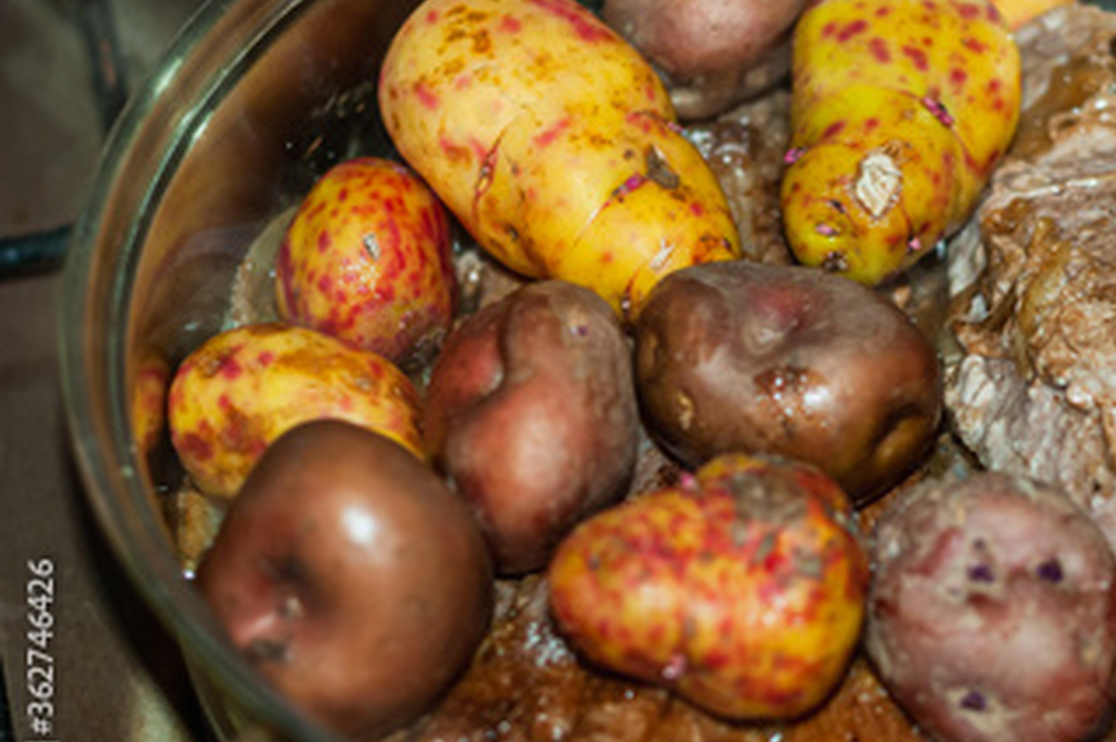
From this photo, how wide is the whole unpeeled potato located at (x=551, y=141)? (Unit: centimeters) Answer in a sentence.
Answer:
For the whole unpeeled potato located at (x=551, y=141), the width is 4.4 centimeters.
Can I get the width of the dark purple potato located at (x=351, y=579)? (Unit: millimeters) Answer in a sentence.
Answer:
The width of the dark purple potato located at (x=351, y=579) is 49 millimeters.
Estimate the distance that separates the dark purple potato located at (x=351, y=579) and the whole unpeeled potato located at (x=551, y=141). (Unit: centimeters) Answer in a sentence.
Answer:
The 3D distance between the dark purple potato located at (x=351, y=579) and the whole unpeeled potato located at (x=551, y=141) comes to 9.6 centimeters.
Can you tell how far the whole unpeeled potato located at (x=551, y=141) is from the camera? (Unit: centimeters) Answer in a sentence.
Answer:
The distance between the lens and the whole unpeeled potato located at (x=551, y=141) is 46.9 centimeters.
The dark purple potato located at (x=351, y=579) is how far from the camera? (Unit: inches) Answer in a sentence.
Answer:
The dark purple potato located at (x=351, y=579) sits 16.2 inches from the camera.
